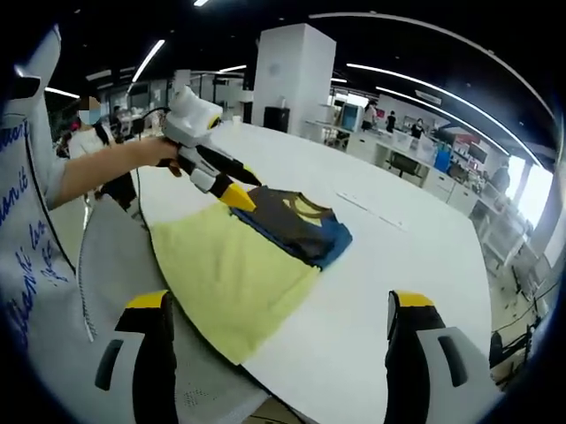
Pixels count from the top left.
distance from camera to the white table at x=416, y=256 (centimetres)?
41.8
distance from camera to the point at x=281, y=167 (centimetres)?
80.4
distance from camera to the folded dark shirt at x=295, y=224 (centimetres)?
47.4
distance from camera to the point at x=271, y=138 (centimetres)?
125.6
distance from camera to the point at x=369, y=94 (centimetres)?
507.5
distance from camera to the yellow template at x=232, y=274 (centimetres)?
33.4
